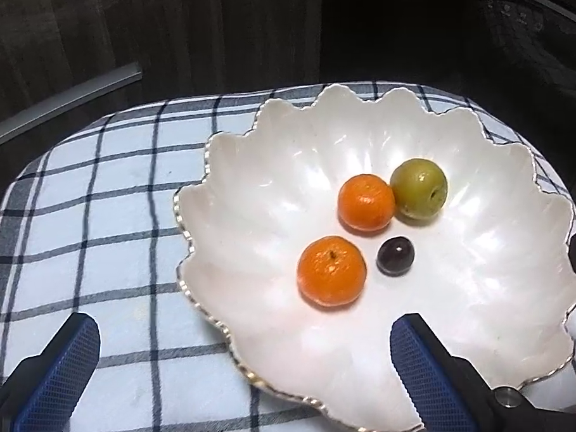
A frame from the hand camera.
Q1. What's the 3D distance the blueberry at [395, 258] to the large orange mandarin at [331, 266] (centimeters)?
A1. 5.4 cm

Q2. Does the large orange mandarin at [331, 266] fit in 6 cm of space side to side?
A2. yep

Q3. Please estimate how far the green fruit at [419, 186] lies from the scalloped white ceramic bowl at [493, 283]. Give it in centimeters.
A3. 9.5 cm

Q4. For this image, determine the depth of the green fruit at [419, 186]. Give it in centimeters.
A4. 27.1 cm

